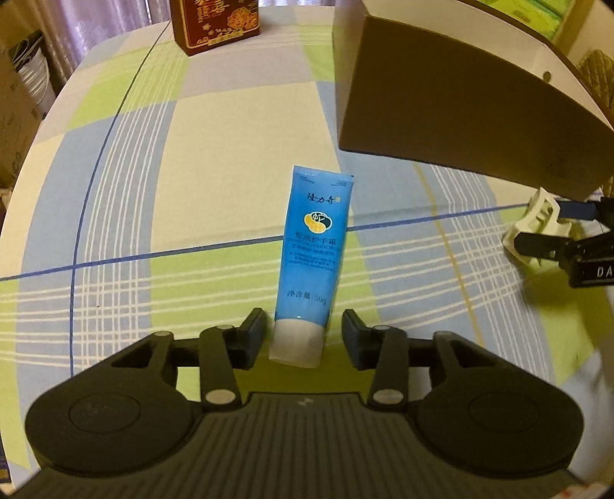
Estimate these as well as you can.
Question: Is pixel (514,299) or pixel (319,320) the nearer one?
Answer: pixel (319,320)

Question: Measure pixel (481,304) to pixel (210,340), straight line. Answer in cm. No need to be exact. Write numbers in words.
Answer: nineteen centimetres

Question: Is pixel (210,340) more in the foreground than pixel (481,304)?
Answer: yep

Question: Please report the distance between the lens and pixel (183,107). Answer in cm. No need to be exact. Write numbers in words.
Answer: twenty-four centimetres

